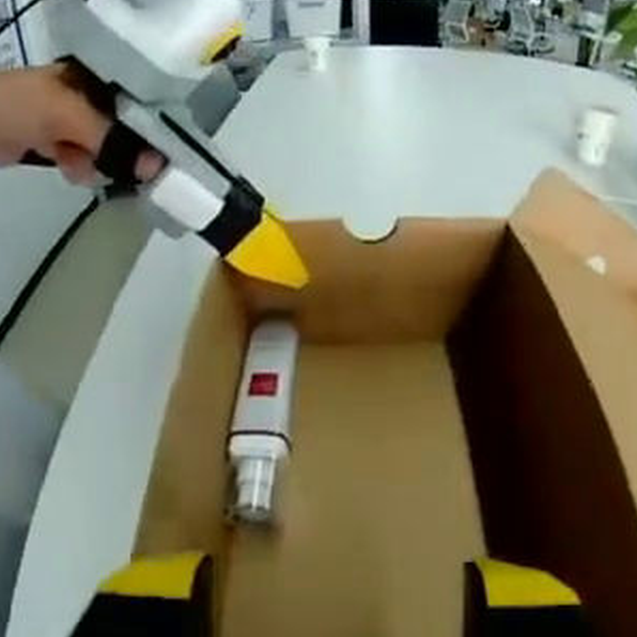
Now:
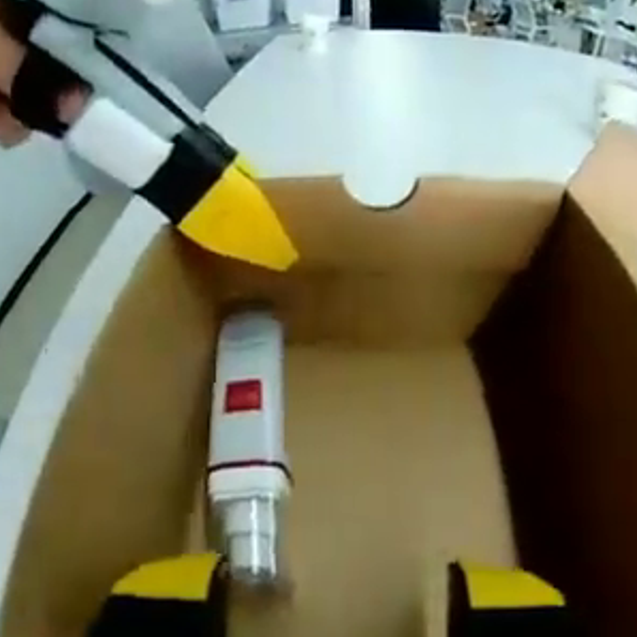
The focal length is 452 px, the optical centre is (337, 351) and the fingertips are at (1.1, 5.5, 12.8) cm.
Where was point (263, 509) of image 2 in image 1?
[266, 466]
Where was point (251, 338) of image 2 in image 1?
[274, 341]
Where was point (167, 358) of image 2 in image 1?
[215, 355]
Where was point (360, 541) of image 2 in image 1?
[348, 495]
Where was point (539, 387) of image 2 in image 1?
[492, 381]
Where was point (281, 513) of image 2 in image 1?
[279, 469]
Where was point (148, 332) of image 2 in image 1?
[205, 338]
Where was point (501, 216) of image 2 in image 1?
[459, 245]
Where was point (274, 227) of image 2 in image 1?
[294, 257]
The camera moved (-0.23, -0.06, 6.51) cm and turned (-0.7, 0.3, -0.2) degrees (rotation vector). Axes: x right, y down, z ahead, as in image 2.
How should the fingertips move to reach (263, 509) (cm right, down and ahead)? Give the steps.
Same point in image 1: (266, 466)
Lens distortion: too large to triangulate
Depth by eye ≈ 14.3 cm
Right of the camera ≈ -2.4 cm
Down from the camera ≈ 5.3 cm
From the fingertips = (right, down, depth) - fingertips = (-2.4, 5.3, 14.3) - (1.1, 5.5, 12.8) = (-3.5, -0.2, 1.5) cm
If I closed now, would that point be between the fingertips? no
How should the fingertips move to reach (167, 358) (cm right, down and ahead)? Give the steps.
Same point in image 1: (215, 355)
Lens distortion: too large to triangulate
Depth by eye ≈ 15.4 cm
Right of the camera ≈ -6.1 cm
Down from the camera ≈ 0.2 cm
From the fingertips = (right, down, depth) - fingertips = (-6.1, 0.2, 15.4) - (1.1, 5.5, 12.8) = (-7.2, -5.3, 2.6) cm
If I closed now, would that point be between the fingertips? no
